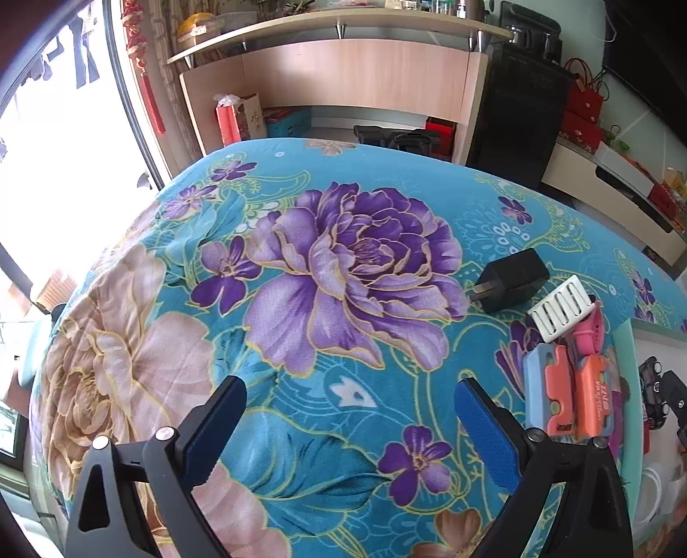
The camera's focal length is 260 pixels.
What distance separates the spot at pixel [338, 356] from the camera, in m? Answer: 0.169 m
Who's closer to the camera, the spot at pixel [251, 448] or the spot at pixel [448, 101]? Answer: The spot at pixel [251, 448]
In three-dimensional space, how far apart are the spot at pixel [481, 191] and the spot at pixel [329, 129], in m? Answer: 1.479 m
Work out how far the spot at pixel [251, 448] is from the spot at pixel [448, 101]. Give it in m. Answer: 1.395 m
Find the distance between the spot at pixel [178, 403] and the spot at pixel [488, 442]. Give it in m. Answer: 0.184 m
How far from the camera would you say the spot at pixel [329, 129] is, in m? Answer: 1.372 m
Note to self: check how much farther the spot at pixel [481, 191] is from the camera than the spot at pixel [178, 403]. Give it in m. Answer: 0.118 m
